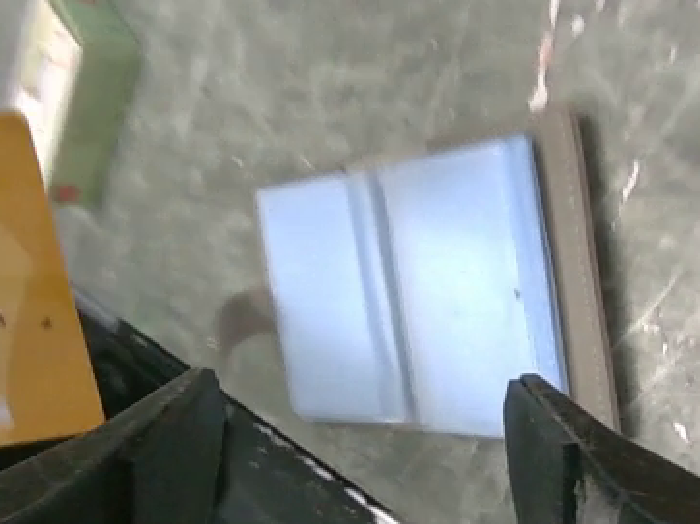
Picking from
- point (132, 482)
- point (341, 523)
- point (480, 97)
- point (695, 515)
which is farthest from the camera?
point (341, 523)

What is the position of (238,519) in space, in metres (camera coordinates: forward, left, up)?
(0.383, 0.056, -0.130)

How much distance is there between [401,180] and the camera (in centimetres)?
26.4

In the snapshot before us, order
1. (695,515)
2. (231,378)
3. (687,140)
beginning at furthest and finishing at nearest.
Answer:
(231,378), (687,140), (695,515)

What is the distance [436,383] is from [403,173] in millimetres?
74

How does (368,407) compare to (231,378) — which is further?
(231,378)

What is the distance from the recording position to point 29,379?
0.19 meters

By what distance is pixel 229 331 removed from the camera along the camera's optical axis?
0.38 meters

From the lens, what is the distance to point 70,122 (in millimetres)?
403

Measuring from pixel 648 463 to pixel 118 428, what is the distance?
0.08 meters

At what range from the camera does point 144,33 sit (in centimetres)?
39.0

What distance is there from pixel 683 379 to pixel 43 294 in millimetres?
170

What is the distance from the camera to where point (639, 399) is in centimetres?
22.0

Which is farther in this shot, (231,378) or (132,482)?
(231,378)

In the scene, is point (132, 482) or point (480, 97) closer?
point (132, 482)

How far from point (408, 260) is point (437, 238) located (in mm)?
16

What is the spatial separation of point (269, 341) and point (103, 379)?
5.11 inches

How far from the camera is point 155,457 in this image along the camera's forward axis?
0.11 meters

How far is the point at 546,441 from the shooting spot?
106mm

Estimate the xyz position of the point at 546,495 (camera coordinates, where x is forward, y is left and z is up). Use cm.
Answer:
(10.6, -2.8, -3.3)

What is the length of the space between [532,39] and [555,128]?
0.03 m

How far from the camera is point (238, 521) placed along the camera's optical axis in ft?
1.26

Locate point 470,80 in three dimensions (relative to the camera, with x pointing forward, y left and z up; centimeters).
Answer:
(24.9, -4.0, 5.9)
